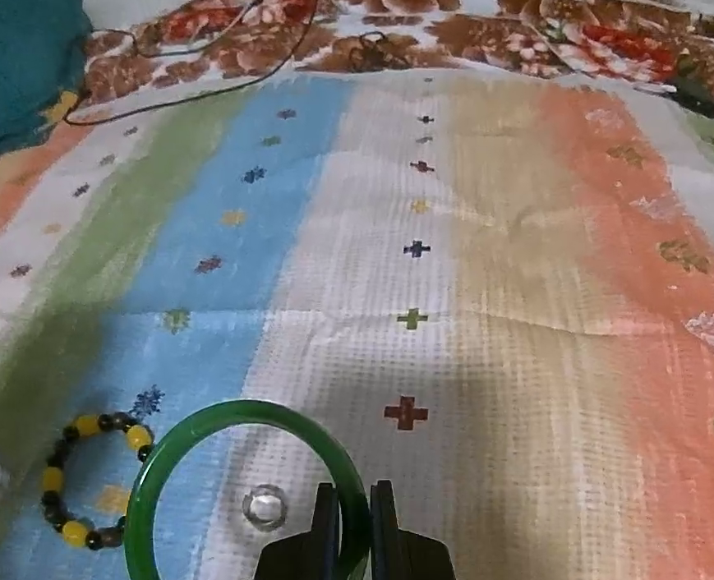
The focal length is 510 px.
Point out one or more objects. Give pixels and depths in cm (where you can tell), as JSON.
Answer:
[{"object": "green bangle", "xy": [216, 419]}, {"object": "teal cloth", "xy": [2, 66], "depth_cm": 64.5}, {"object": "striped cloth", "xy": [528, 296], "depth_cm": 28.1}, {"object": "yellow-and-dark bead bracelet", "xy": [93, 481]}, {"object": "small clear ring", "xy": [265, 505]}]

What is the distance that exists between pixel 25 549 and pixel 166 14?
0.926m

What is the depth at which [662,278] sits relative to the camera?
0.286 meters

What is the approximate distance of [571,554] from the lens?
6.82 inches

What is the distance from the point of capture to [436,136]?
1.449 ft

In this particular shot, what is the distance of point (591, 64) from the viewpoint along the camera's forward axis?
577 millimetres

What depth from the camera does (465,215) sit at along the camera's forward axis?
34.5cm

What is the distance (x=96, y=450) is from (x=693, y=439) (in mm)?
311

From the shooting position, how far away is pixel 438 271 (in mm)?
301

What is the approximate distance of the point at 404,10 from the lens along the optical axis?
708 millimetres

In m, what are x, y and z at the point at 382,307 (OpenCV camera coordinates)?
(0.014, 0.010, 0.283)

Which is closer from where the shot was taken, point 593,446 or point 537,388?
point 593,446

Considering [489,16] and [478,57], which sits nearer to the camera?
[478,57]

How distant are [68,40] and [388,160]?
0.740 meters

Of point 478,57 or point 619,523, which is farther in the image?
point 478,57

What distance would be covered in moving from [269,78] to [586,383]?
21.18 inches

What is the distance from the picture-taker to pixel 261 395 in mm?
248

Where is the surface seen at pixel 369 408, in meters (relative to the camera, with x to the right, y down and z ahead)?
(0.006, 0.056, 0.236)
